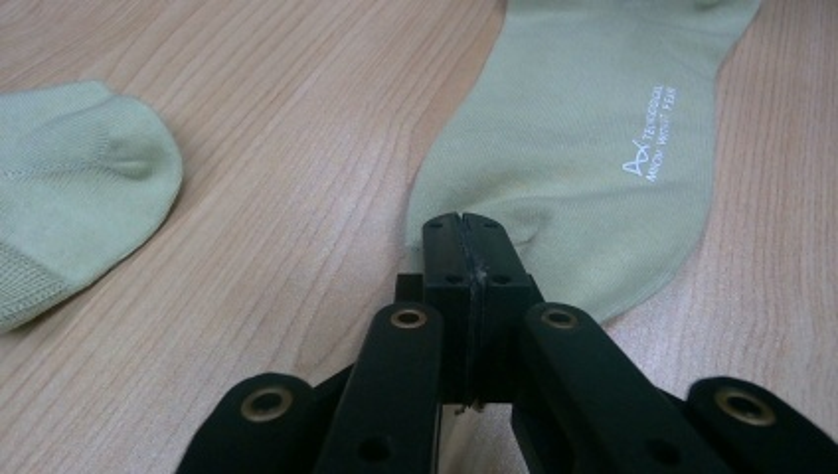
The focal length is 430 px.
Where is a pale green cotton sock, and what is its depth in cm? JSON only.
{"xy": [572, 155], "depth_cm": 11.9}
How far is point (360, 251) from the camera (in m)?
0.118
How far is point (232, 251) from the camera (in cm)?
11.9
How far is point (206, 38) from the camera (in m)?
0.165
